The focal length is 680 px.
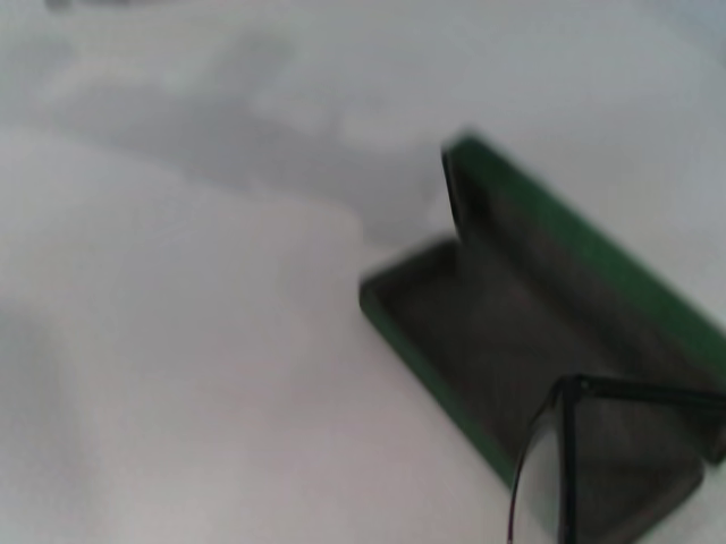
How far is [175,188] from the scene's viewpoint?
35.1 centimetres

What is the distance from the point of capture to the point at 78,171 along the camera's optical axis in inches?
13.99

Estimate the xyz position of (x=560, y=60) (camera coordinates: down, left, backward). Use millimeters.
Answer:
(-132, -117, -428)

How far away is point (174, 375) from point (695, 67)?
0.359 meters

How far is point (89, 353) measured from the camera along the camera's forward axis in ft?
0.955

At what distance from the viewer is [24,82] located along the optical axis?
0.398 meters

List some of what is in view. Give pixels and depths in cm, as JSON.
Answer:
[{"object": "case", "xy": [533, 329], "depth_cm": 29.6}]

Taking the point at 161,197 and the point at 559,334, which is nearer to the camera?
the point at 559,334

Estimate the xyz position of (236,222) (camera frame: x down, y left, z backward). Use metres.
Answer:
(-0.025, 0.066, -0.339)

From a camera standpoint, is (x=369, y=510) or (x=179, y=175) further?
(x=179, y=175)

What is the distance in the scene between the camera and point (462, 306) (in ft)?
0.993

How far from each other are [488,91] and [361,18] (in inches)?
4.03

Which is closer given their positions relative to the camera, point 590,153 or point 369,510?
point 369,510

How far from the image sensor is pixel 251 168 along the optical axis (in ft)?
1.185

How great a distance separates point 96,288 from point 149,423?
0.075m

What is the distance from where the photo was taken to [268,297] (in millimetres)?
312

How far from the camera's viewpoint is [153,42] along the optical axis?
1.388ft

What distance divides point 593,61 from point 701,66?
6.7 cm
